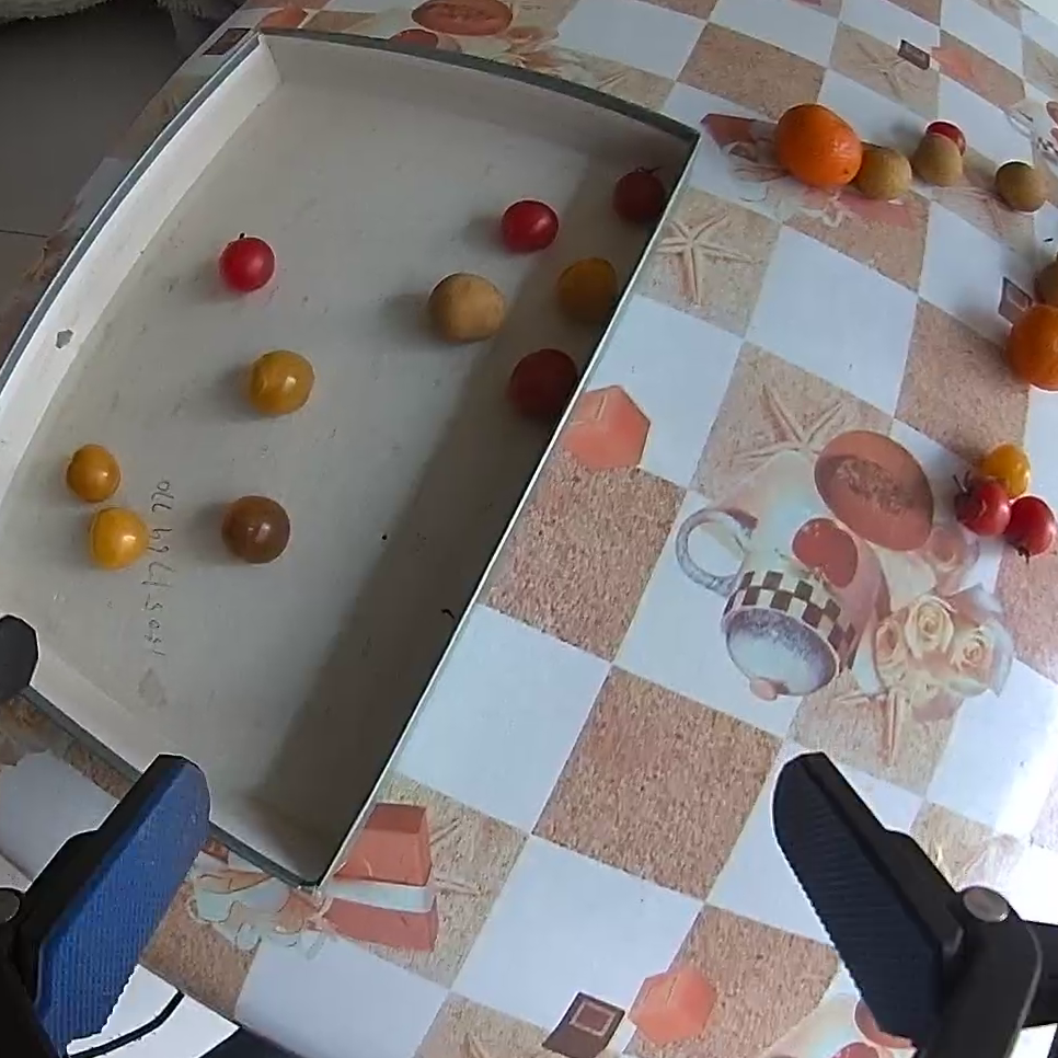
Between the orange @ (818, 146) and the tray @ (380, 165), which is further from where the shot was taken? Answer in a sentence.
Checking the tray @ (380, 165) against the orange @ (818, 146), the farther from the camera turns out to be the tray.
Find the true width of the tan round fruit @ (464, 305). Tell me briefly.
The tan round fruit @ (464, 305) is roughly 2.5cm across.
please estimate depth for the tan round fruit @ (464, 305)
Answer in a sentence.
The camera is separated from the tan round fruit @ (464, 305) by 20.6cm.
